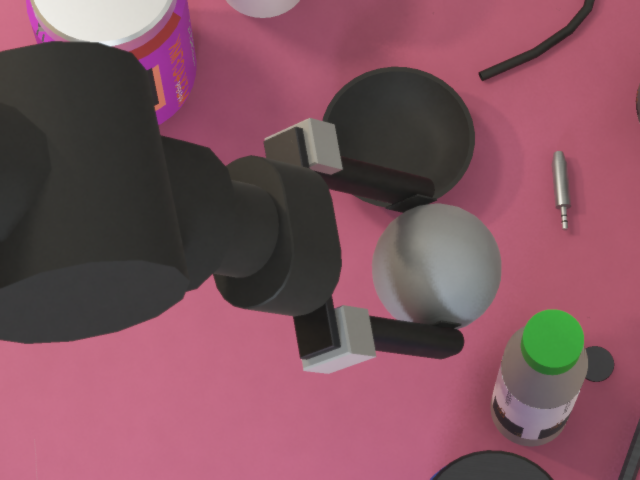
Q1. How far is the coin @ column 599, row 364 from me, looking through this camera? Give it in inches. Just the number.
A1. 42.7

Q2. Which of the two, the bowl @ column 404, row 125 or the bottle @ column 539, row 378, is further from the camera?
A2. bowl

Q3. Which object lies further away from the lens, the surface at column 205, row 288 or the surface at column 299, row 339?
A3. surface at column 205, row 288

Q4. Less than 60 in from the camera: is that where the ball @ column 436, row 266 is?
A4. Yes.

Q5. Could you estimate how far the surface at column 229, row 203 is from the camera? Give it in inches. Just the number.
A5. 33.0

